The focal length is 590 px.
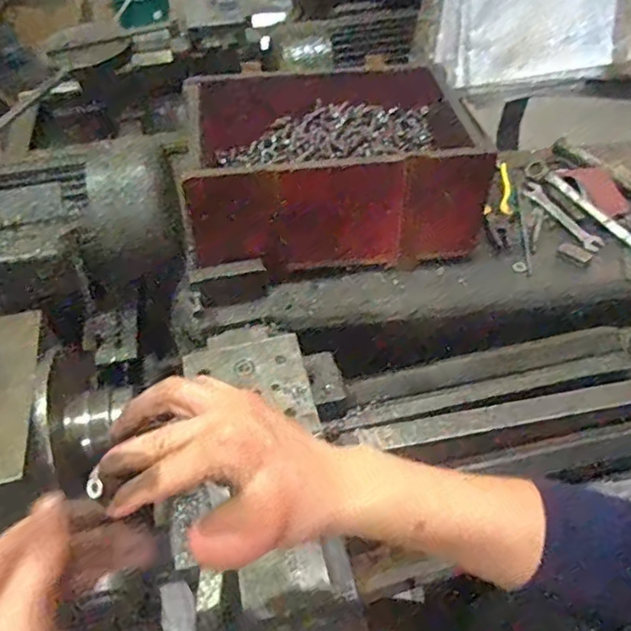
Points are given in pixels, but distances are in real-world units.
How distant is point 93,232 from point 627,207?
2.330 feet

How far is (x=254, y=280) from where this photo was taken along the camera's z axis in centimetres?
74.2

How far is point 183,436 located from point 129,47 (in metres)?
1.202

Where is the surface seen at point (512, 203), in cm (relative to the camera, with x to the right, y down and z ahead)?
(28.1, -16.0, 84.8)

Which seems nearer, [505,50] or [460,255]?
[460,255]

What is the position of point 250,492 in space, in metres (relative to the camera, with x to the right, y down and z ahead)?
(-0.032, 0.087, 0.290)

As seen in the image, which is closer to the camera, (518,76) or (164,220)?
(164,220)

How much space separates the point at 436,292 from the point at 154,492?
53.1 centimetres

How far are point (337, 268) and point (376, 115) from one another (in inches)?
9.16

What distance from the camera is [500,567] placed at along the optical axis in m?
0.331

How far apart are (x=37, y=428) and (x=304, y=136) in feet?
1.759

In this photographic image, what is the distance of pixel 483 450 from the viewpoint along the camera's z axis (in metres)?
0.593

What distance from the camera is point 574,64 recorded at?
0.889m

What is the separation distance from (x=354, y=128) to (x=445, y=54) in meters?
0.196

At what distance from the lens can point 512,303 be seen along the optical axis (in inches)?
29.97

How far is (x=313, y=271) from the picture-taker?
756mm

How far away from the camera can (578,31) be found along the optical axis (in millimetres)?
865

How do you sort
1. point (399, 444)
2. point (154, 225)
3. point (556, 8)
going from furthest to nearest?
point (556, 8) > point (154, 225) > point (399, 444)

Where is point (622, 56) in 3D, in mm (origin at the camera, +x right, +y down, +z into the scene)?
(466, -391, 905)

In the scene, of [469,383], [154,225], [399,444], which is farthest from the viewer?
[154,225]

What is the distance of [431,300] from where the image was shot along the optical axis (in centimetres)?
75.5

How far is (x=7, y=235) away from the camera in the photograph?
26.36 inches
